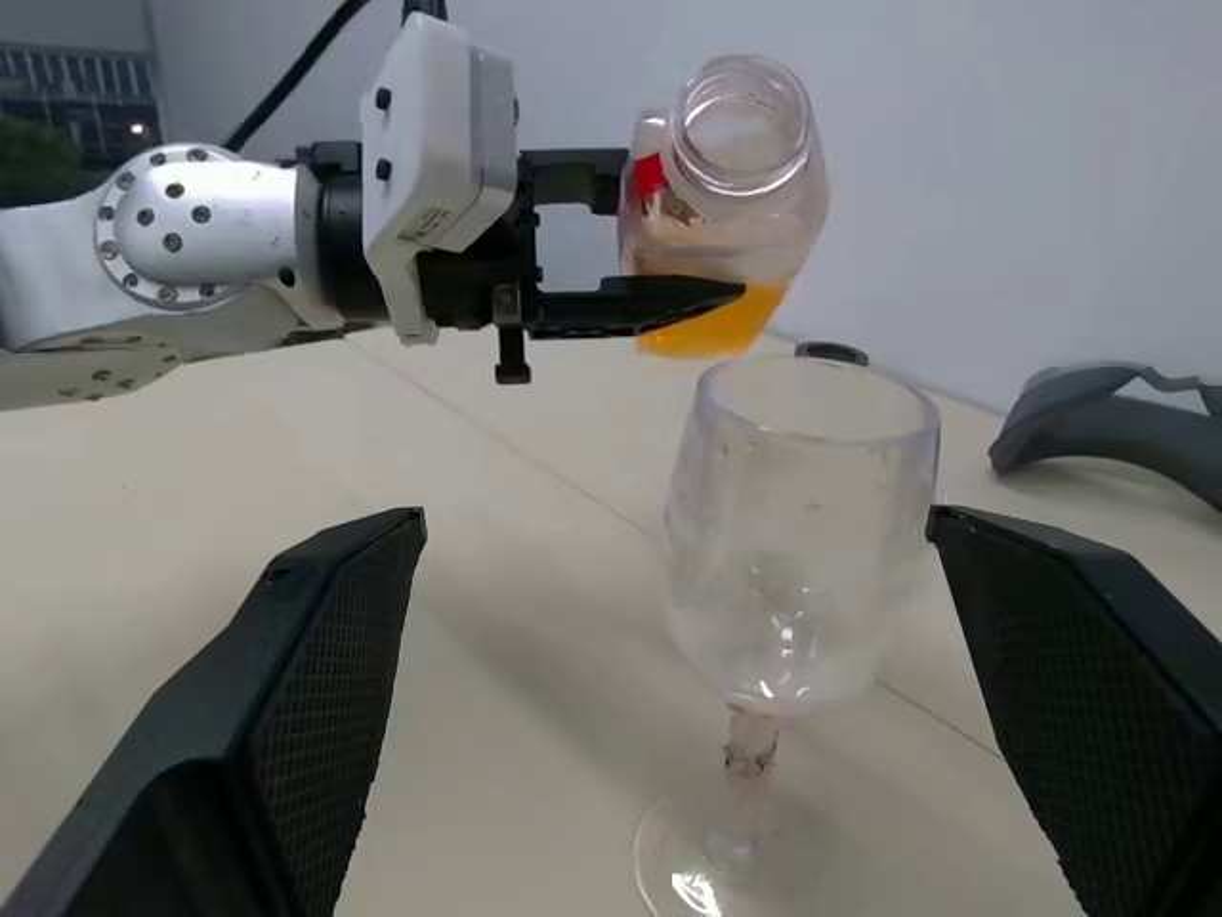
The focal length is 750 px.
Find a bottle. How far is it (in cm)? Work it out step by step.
Pixel: (722, 201)
Endpoints: (621, 206), (825, 206)
Size in pixels = 825 - 621 = 204 px
True size ≈ 6.3 cm
Depth = focal length × true size / size in pixels = 750 × 6.3 / 204 = 23.2 cm
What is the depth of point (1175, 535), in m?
0.483
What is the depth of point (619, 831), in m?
0.264
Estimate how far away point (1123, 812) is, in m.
0.065
